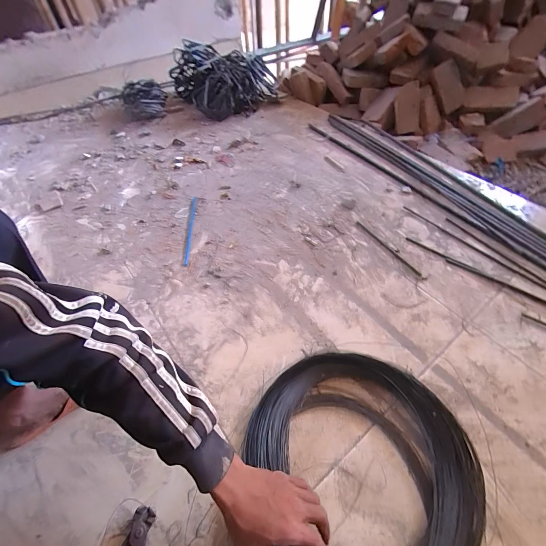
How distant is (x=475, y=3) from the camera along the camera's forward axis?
97.6 centimetres

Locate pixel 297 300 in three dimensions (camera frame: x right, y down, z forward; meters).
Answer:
(0.054, 0.062, 0.608)

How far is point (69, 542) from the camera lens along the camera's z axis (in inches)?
14.82

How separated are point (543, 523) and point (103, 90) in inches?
68.74

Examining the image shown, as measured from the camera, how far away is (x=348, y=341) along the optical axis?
0.54m

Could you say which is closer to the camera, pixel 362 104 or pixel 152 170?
pixel 152 170

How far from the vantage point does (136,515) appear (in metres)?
0.38

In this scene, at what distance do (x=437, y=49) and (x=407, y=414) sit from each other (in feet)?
3.91

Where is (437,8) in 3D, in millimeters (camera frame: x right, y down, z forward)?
(533, -858, 888)

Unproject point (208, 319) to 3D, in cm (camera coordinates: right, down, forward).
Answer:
(-13.8, 9.9, 58.4)

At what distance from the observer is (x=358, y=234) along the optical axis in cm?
72.4

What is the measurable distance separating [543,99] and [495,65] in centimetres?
20.6

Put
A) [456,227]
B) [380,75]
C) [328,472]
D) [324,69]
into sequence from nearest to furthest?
[328,472] < [456,227] < [380,75] < [324,69]

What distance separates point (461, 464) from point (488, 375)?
187mm

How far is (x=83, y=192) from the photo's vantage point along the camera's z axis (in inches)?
33.17

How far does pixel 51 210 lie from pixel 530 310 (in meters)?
1.22

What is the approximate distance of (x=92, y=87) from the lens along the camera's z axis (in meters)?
1.13

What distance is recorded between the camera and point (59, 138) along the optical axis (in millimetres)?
1019

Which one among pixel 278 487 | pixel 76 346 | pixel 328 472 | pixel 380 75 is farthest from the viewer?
pixel 380 75

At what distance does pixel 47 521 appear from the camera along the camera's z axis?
1.285 ft

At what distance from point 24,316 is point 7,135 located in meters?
1.28

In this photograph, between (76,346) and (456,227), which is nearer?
(76,346)

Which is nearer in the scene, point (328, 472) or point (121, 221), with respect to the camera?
point (328, 472)
